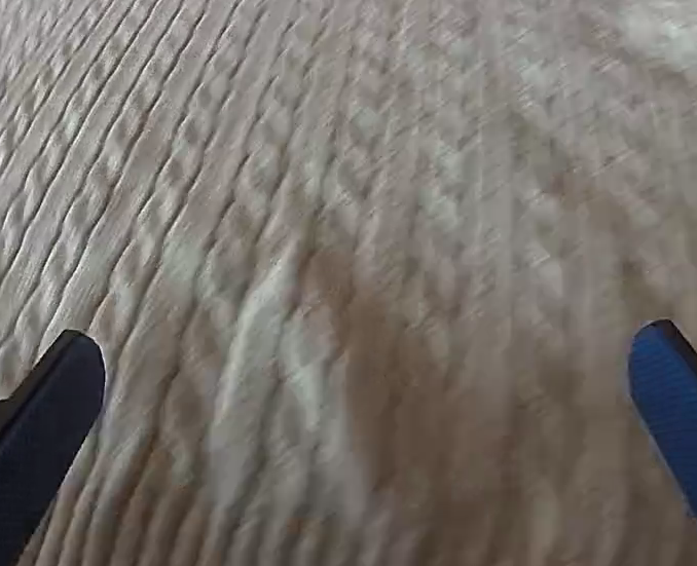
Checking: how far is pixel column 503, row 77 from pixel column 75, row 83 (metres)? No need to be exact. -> About 0.17 m
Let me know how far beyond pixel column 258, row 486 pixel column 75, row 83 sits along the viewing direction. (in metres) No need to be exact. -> About 0.11 m
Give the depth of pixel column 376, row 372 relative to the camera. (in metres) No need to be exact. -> About 0.14 m
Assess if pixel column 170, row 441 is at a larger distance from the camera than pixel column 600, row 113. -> No
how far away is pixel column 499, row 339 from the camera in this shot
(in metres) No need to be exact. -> About 0.14 m
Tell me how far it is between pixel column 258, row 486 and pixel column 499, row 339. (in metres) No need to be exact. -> About 0.06 m
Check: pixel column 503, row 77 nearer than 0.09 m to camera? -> No
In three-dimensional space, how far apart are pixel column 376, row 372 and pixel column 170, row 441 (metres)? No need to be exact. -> About 0.05 m
